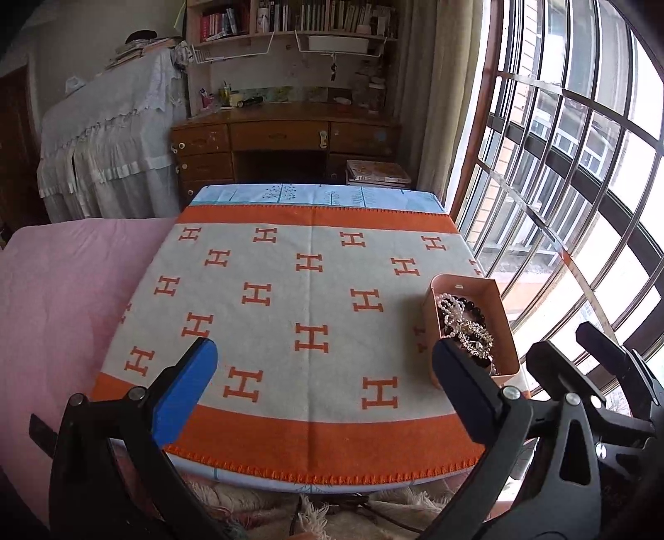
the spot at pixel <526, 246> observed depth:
134.2 cm
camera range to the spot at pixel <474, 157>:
85.9 cm
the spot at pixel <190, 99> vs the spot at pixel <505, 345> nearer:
The spot at pixel <505, 345>
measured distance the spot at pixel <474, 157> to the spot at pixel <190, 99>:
155.8 cm
